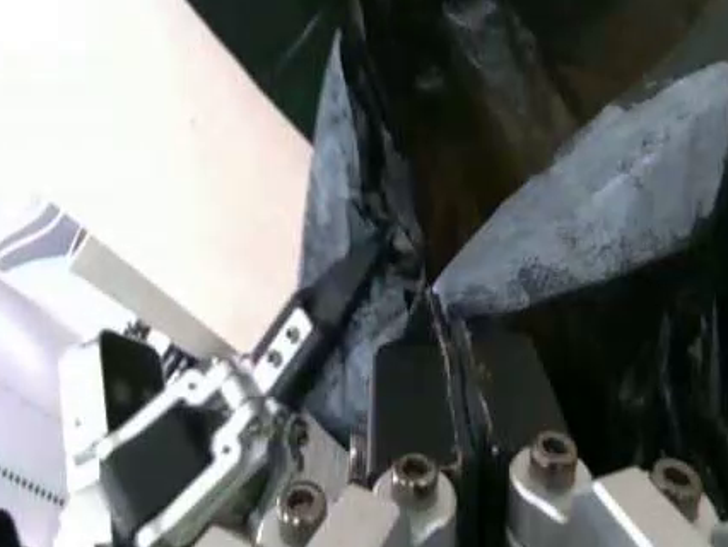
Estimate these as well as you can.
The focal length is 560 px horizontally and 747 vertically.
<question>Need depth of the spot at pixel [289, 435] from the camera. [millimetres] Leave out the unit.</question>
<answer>217</answer>
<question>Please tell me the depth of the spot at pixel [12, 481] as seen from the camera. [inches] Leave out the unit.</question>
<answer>48.3</answer>
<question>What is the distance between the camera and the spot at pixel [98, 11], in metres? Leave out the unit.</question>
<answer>0.567</answer>
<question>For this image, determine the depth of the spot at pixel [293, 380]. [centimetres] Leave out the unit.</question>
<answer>21.2</answer>
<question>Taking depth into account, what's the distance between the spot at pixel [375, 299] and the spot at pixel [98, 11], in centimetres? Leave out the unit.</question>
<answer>48.8</answer>
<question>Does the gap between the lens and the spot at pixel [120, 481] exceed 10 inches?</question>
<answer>no</answer>
